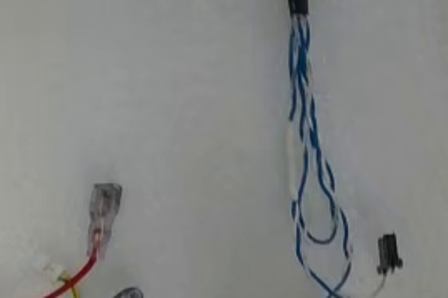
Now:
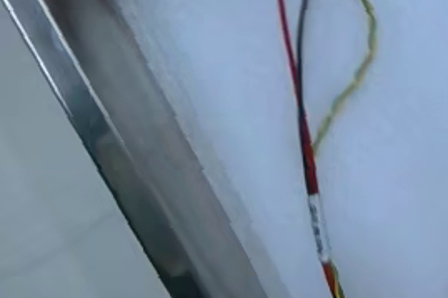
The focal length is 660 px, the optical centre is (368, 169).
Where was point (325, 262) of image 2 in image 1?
out of view
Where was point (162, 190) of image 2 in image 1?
out of view
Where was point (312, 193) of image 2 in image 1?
out of view
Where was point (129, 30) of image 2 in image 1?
out of view
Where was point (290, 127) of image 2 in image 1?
out of view
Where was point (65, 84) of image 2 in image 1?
out of view
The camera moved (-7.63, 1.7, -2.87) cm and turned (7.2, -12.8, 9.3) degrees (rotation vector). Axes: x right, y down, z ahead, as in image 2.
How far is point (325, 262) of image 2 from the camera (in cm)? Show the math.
Same point in image 1: out of view, so can't triangulate
Depth: about 22.8 cm
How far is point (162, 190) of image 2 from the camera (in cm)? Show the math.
Same point in image 1: out of view, so can't triangulate
Depth: about 20.7 cm
